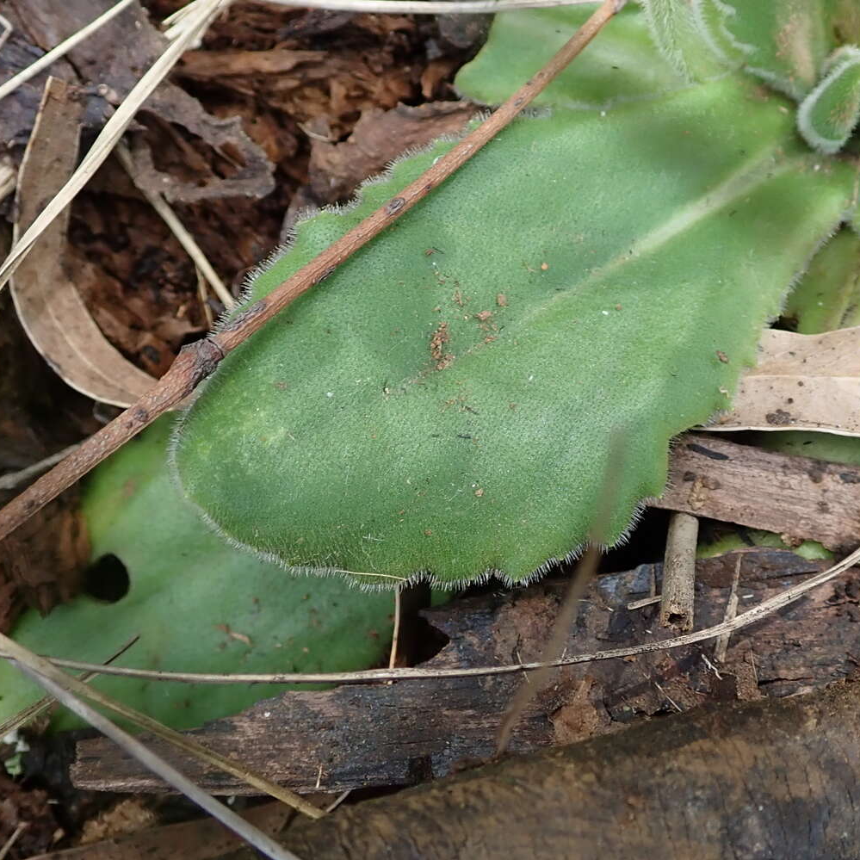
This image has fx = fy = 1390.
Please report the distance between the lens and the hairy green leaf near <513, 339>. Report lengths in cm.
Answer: 18.6 cm
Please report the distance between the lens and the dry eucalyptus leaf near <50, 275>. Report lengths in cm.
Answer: 20.2 cm
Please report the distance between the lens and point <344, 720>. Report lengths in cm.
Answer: 17.7 cm
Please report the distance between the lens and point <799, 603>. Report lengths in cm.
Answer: 18.3 cm
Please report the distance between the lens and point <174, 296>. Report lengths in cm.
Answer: 21.2 cm
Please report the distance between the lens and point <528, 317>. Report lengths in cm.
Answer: 18.8 cm
